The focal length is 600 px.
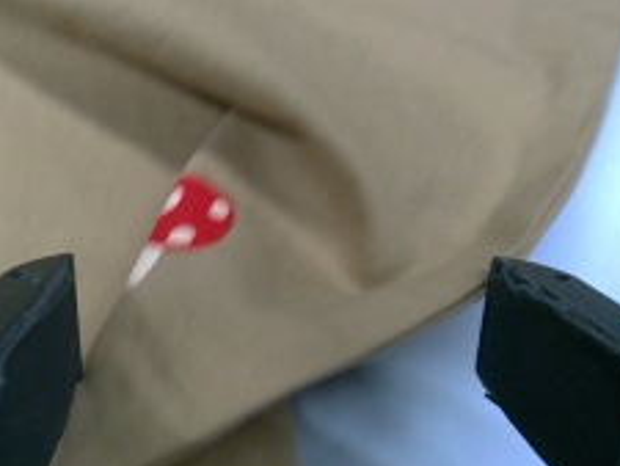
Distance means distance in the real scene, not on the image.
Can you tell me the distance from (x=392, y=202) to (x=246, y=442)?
5.7 cm

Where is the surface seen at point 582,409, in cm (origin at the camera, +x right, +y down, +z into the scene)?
(3.3, 2.2, 7.8)

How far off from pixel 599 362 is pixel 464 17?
4.32 inches

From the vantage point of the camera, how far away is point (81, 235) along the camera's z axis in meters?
0.114

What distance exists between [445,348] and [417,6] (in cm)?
8.8

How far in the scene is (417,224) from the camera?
5.05 inches

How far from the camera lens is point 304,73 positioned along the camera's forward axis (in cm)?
13.6

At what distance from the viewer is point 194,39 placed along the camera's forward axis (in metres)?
0.133

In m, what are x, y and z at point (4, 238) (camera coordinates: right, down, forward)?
(-0.060, 0.001, 0.110)

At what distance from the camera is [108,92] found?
0.428 ft

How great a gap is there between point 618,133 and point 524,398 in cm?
9.9

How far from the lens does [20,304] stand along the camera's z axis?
7.1 centimetres

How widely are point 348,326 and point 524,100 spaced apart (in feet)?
0.260

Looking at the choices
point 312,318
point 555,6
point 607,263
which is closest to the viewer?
point 312,318

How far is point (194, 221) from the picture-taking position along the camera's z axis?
0.119 metres

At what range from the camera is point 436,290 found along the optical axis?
116 mm

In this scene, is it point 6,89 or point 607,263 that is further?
point 607,263

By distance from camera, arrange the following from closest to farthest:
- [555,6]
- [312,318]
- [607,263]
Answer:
[312,318] → [607,263] → [555,6]

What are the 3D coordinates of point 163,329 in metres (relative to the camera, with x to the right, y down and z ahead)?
(-0.027, 0.018, 0.107)

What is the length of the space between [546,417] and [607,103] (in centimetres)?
10.5

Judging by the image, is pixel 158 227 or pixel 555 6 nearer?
pixel 158 227

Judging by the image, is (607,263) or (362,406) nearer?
(362,406)

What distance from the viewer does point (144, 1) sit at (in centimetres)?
13.4
